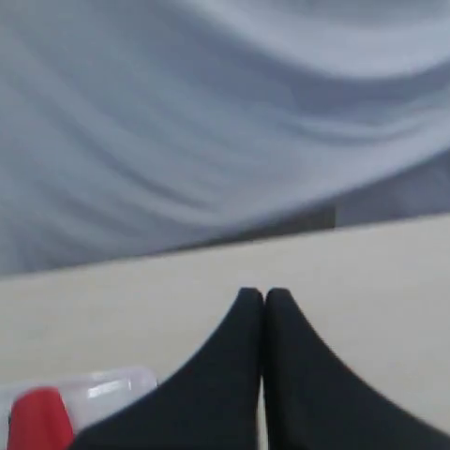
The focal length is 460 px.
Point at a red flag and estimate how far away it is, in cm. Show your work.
Pixel: (40, 416)
Edges: (10, 418), (69, 418)
Size in the image = 69 - 10 = 59 px
Actual size ~ 5.5 cm
Distance = focal length * actual size / size in the image = 460 * 5.5 / 59 = 42.9 cm
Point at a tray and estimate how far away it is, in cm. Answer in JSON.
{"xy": [95, 386], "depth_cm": 49.0}
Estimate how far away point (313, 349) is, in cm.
8.9
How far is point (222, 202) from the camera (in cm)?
78.0
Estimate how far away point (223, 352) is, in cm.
8.6
